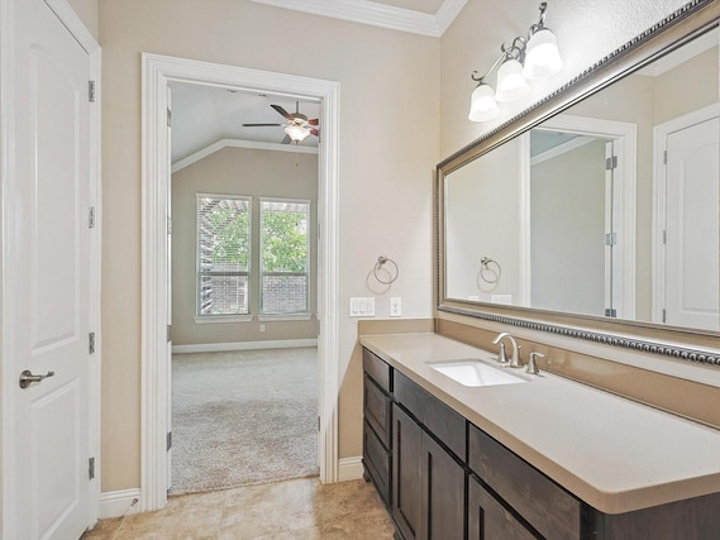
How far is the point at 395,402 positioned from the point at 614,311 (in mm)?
1012

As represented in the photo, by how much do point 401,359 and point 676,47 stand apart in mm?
1457

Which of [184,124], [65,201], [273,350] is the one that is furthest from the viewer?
[273,350]

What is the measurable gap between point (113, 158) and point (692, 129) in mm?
2462

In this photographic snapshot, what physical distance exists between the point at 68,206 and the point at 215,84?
1.02 meters

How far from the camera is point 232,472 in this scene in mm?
2552

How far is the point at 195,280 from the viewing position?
6.27 metres

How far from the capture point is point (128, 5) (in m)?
2.16

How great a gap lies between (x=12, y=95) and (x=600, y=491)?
6.77 ft

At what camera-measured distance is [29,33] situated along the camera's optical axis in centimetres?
153

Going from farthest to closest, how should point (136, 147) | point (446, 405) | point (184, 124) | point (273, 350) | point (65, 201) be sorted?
1. point (273, 350)
2. point (184, 124)
3. point (136, 147)
4. point (65, 201)
5. point (446, 405)

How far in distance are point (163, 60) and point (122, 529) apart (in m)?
2.44

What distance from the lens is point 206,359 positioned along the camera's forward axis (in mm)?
5826

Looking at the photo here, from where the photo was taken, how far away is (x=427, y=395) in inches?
58.9

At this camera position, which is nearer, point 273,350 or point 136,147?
point 136,147

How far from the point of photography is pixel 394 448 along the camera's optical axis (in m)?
1.86

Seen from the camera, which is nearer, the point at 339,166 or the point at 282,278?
the point at 339,166

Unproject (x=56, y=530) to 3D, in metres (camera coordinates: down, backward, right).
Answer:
(1.11, -1.73, -1.28)

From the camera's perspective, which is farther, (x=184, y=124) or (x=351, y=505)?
(x=184, y=124)

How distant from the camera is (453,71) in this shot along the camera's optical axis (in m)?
2.46

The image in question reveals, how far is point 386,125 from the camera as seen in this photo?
8.34 feet

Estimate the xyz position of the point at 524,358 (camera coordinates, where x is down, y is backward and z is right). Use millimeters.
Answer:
(396, -1747, 737)

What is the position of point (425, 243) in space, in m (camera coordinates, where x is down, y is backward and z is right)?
(-0.18, -2.61, 0.44)
